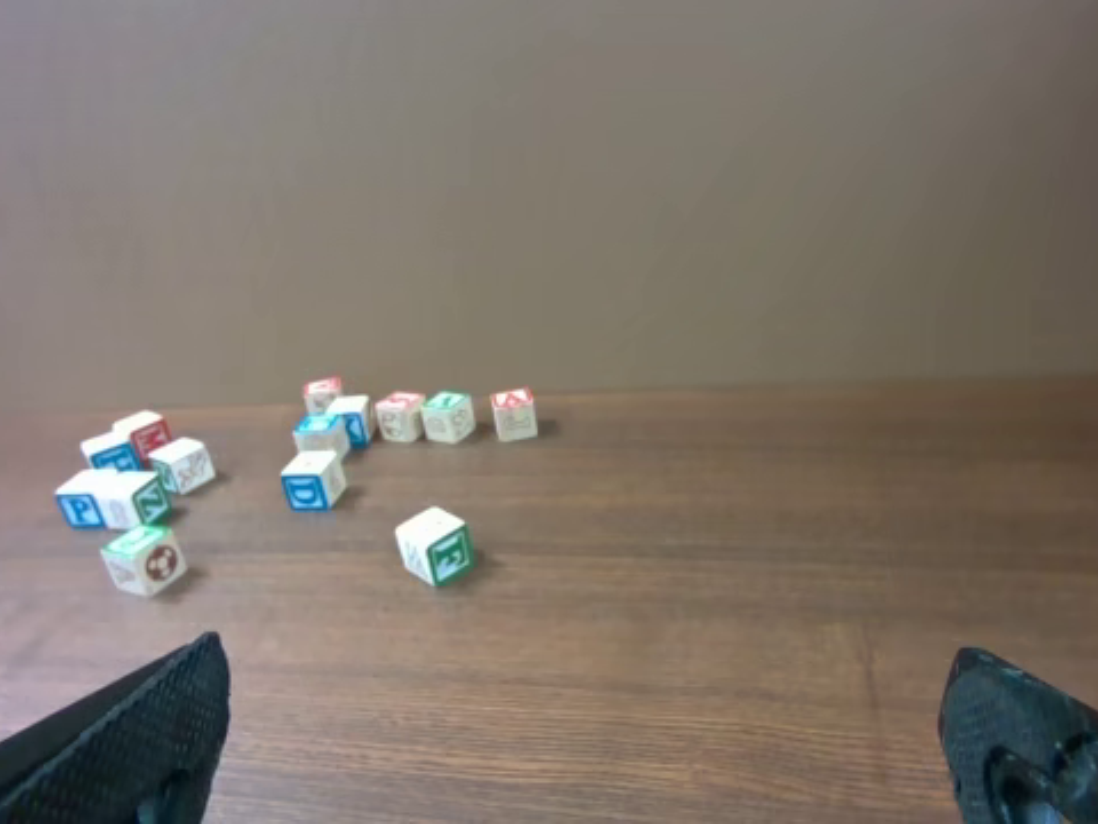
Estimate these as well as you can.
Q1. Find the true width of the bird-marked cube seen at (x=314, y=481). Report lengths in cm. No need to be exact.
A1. 4 centimetres

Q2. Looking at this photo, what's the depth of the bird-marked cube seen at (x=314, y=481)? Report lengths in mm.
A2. 506 millimetres

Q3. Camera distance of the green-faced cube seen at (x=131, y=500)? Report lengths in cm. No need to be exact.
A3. 50 centimetres

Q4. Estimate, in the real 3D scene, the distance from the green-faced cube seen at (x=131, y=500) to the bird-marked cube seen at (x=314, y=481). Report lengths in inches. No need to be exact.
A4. 5 inches

